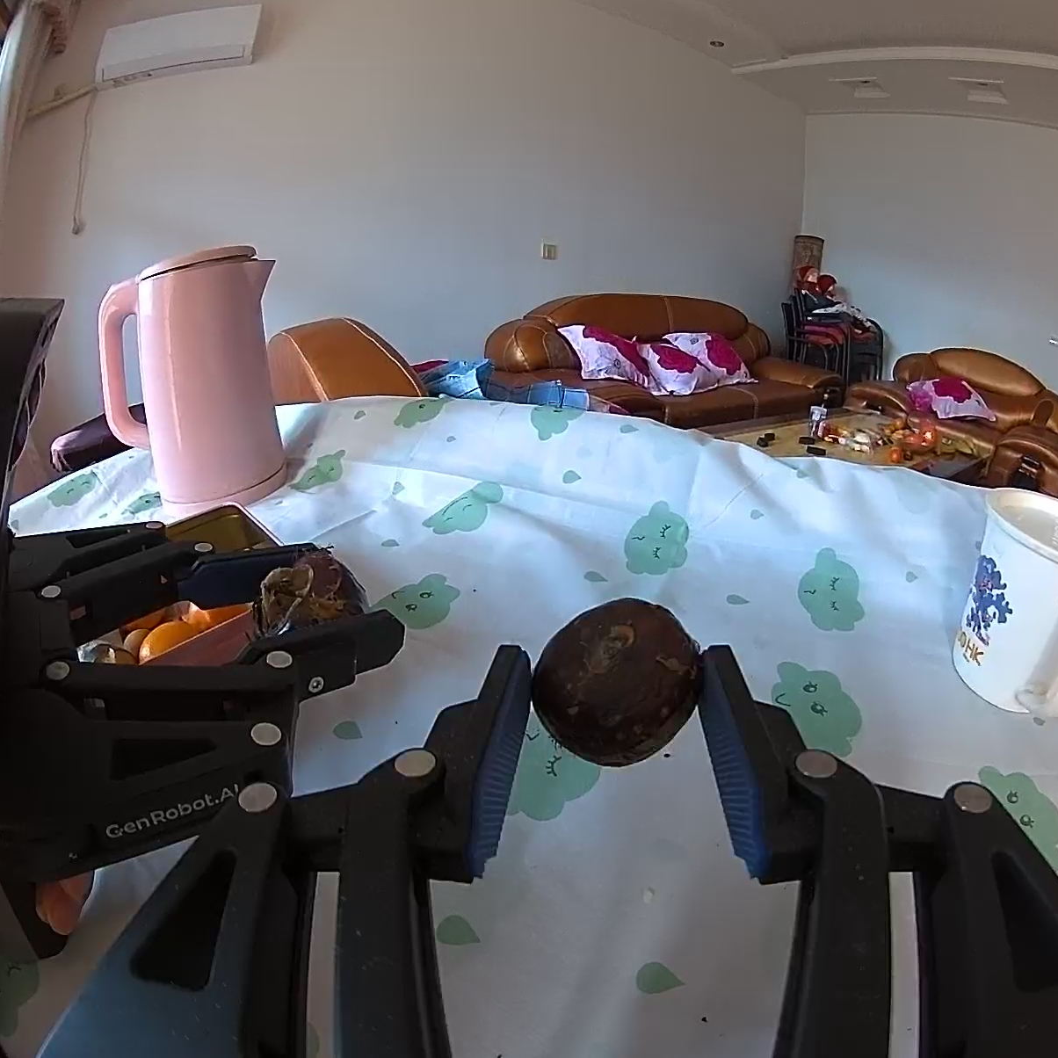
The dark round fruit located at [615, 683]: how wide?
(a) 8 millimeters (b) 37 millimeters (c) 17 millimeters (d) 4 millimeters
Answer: b
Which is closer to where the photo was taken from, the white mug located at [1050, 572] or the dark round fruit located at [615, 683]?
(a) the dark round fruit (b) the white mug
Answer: a
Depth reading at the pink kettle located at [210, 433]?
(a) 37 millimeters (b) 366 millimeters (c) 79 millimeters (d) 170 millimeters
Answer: b
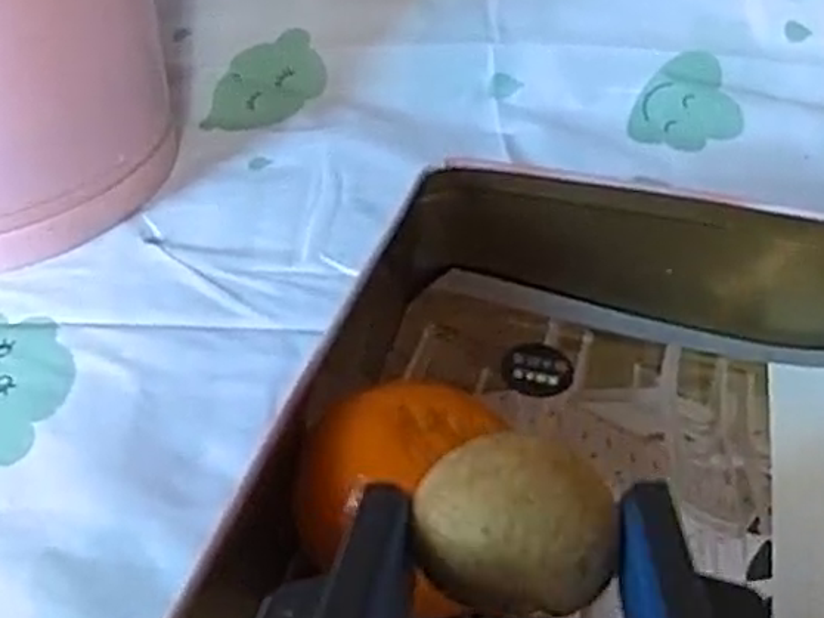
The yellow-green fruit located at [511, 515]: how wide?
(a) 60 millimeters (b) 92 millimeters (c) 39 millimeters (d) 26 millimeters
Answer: d
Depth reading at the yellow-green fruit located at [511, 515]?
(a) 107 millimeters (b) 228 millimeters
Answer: a
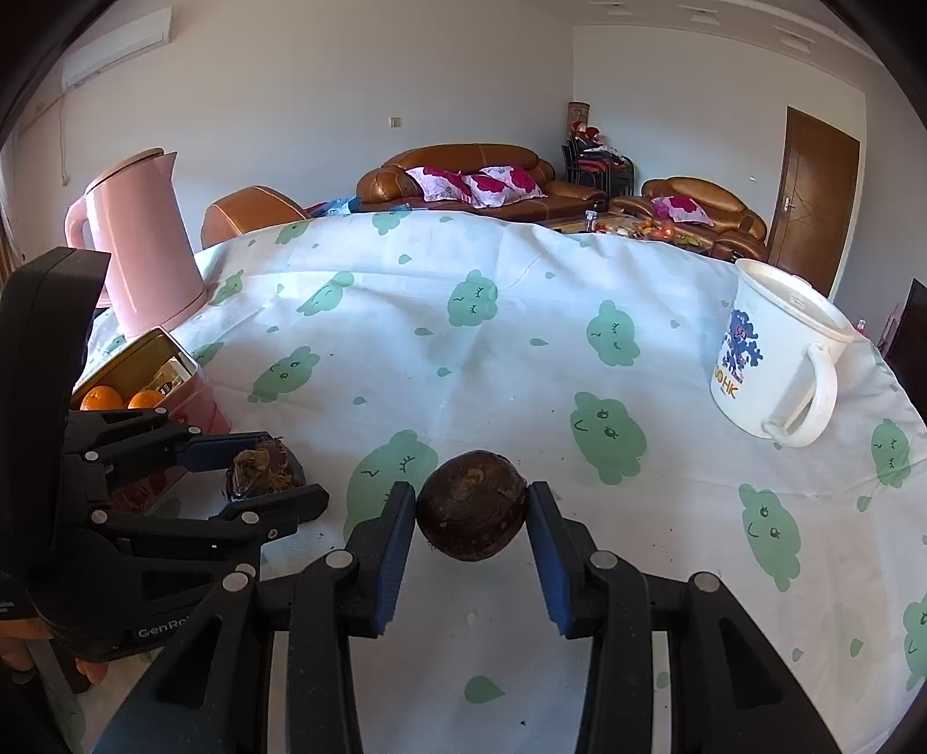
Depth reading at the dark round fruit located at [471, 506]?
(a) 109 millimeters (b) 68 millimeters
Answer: a
